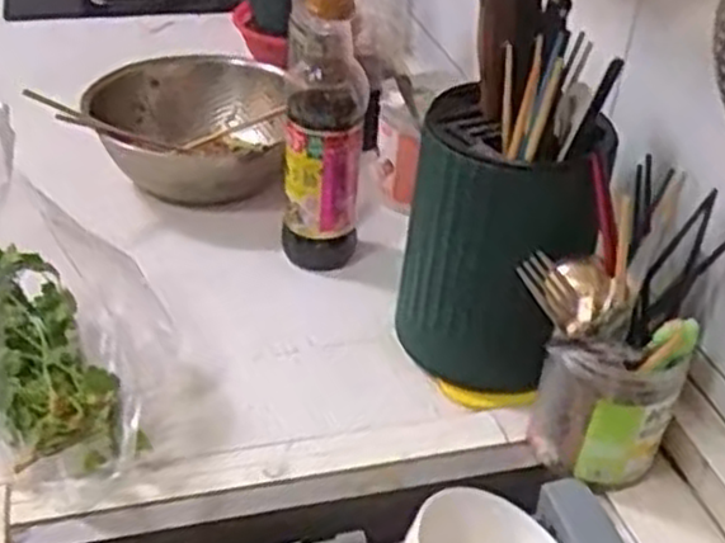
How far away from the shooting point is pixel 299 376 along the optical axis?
75.8 centimetres

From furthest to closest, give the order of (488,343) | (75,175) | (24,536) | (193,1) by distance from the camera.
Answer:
(193,1) → (75,175) → (488,343) → (24,536)

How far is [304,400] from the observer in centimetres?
73.9

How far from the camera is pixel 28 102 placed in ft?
2.799

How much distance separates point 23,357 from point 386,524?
301 millimetres

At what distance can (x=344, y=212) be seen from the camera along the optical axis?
34.25 inches

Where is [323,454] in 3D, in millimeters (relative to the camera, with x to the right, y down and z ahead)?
(-30, 140, 706)

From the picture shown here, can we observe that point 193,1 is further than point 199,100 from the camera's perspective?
Yes

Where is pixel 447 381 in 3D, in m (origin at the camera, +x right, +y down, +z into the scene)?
(0.071, 0.092, 0.780)

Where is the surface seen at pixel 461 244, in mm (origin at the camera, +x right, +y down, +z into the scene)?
(76, -21, 718)

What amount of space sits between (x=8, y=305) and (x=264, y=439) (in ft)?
0.782

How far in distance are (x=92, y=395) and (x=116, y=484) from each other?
0.066 metres

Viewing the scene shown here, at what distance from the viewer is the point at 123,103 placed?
1068 mm

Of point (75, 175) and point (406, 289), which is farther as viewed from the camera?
point (75, 175)

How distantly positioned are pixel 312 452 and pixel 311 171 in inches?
10.28

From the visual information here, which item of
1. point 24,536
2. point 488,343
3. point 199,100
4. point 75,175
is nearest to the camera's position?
point 24,536

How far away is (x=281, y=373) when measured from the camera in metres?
0.758

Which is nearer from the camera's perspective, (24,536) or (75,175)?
(24,536)

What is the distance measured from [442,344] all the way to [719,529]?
0.246m

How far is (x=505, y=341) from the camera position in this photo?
2.457 ft

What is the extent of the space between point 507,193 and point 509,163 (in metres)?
0.032

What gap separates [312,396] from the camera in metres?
0.743

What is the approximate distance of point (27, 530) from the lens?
2.053ft
